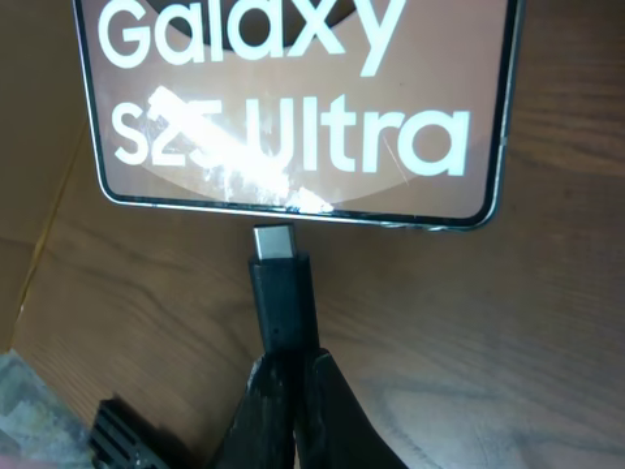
Prompt: Say the depth of point [291, 197]. (in mm) A rough figure will do. Format: JSON
Response: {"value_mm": 78}

Prompt: Work out how far point [26, 124] is from the camera's viewpoint. (in mm) A rough figure will do. Format: JSON
Response: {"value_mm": 719}

Prompt: In three-dimensional space, how far apart are point [291, 197] and point [95, 94]? (in mm) A rough figure will do. Format: JSON
Response: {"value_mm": 44}

Prompt: How far is point [389, 26] from where the picture was taken? (in mm) A rough figure will do. Format: JSON
Response: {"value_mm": 65}

